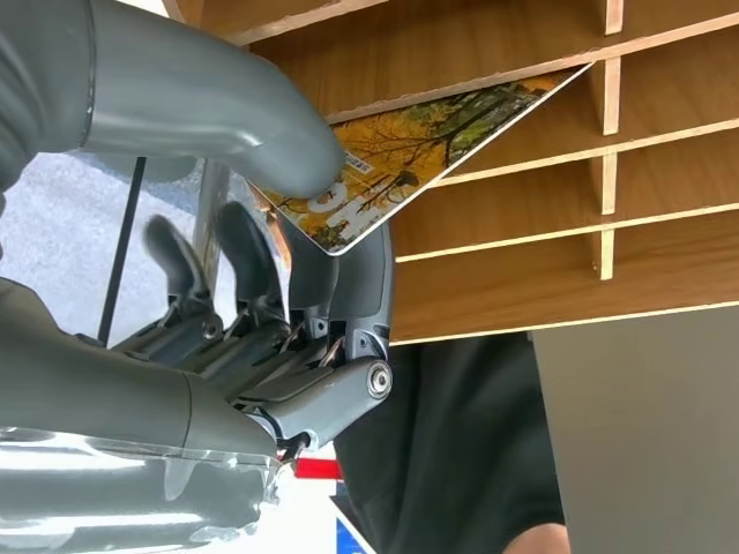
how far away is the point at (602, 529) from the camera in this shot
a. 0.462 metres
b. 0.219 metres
b.
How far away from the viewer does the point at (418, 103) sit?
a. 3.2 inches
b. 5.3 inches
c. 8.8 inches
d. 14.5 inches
b.
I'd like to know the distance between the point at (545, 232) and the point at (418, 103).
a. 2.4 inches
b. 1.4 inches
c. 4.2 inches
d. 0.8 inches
a.
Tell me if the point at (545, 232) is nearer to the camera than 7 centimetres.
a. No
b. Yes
a.
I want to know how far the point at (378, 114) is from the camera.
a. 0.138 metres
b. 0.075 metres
a.
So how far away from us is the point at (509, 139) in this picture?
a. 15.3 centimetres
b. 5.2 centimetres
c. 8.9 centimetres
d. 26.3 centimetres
a.
